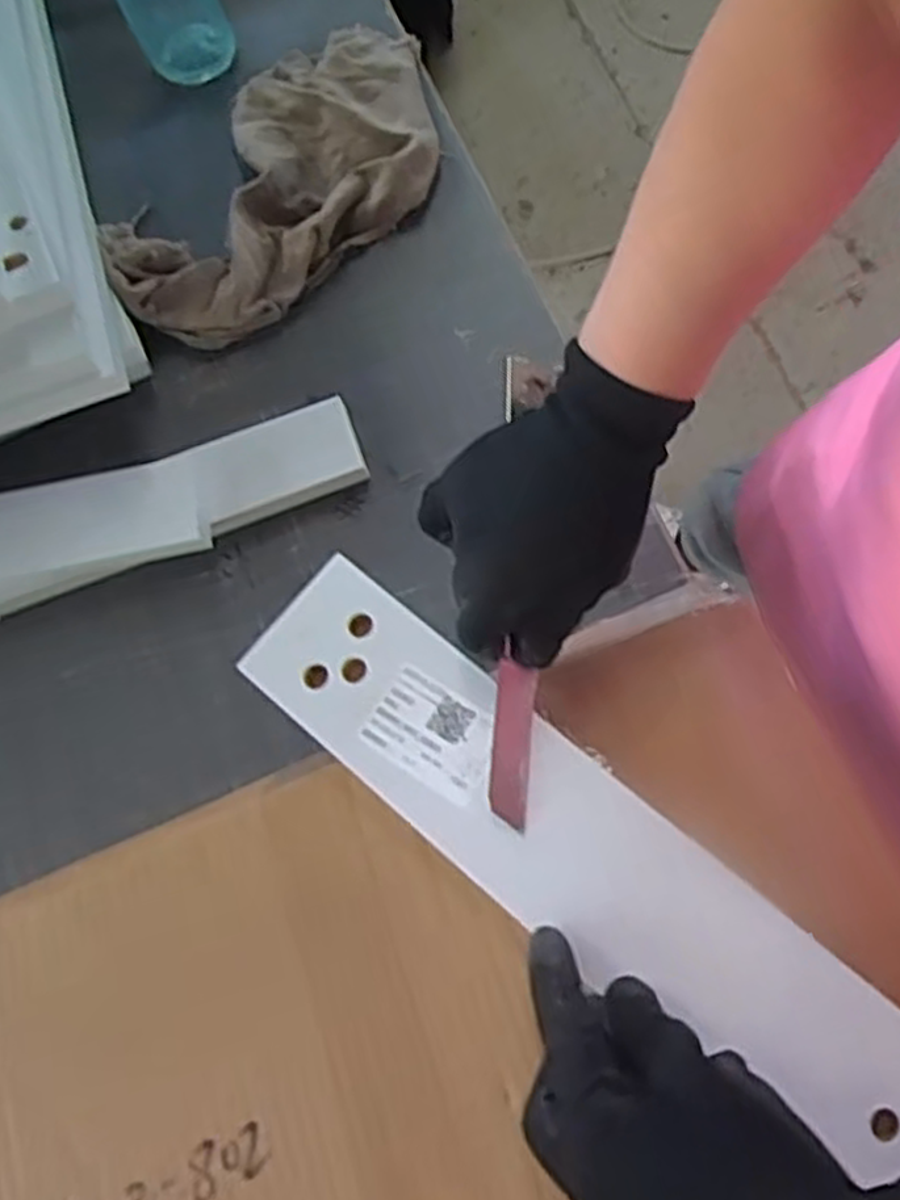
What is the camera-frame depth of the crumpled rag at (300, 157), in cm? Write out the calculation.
Edge pixels: (122, 306), (422, 72)
True span across the line of sight ≈ 25.0 cm
Apparent span = √((422 - 122)² + (306 - 72)²) = 380 px
Focal length ≈ 940 px
Distance = focal length × true span / apparent span = 940 × 25.0 / 380 = 61.8 cm
